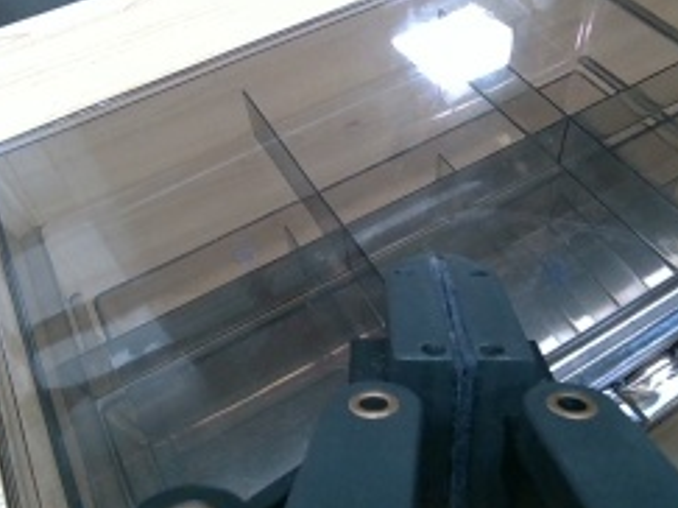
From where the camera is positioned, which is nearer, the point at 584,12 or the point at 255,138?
the point at 255,138

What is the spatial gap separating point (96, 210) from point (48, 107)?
184mm

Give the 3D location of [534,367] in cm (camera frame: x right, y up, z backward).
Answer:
(2.6, -1.5, -7.9)

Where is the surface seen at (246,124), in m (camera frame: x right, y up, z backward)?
(-0.028, 0.039, -0.188)

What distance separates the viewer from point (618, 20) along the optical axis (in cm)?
22.0

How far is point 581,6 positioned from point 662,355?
15.5cm

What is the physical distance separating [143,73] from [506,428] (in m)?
0.316

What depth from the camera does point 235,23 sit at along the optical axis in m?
0.360

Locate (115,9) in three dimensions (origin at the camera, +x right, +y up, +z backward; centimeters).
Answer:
(-13.5, 14.8, -38.1)

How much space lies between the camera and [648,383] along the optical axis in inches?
4.72

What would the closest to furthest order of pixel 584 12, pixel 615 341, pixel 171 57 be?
pixel 615 341, pixel 584 12, pixel 171 57

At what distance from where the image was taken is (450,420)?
8.0 cm

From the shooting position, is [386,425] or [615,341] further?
[615,341]

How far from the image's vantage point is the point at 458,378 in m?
0.079

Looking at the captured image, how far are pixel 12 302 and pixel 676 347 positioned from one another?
0.458ft

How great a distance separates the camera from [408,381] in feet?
0.264

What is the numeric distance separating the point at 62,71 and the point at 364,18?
0.762 ft

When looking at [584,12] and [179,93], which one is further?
[584,12]

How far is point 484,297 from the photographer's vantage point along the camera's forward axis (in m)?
0.095

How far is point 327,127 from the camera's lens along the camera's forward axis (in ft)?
0.661

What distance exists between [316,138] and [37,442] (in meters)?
0.126

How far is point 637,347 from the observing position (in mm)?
108

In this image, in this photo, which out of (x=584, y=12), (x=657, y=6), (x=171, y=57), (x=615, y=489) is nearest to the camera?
(x=615, y=489)
